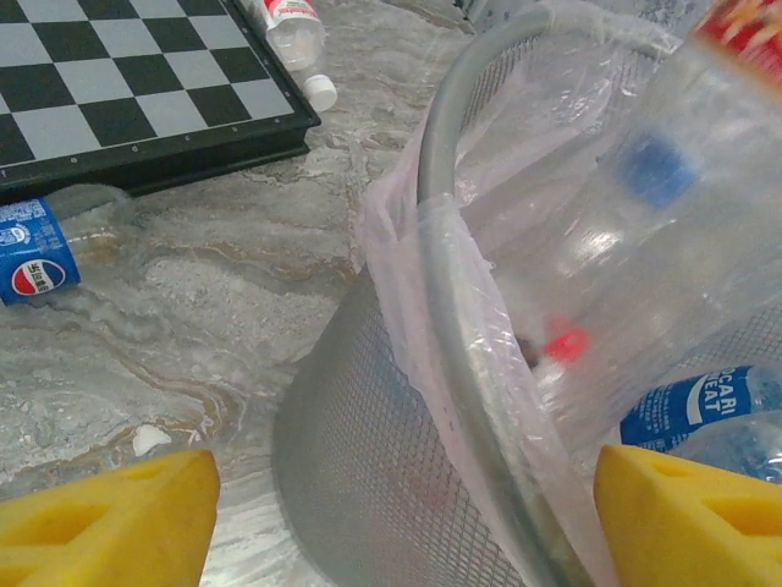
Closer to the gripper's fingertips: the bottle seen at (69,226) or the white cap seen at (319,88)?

bottle

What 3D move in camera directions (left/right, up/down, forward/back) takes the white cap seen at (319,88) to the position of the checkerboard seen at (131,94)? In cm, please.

left: 13.0; down: 4.0; back: 8.6

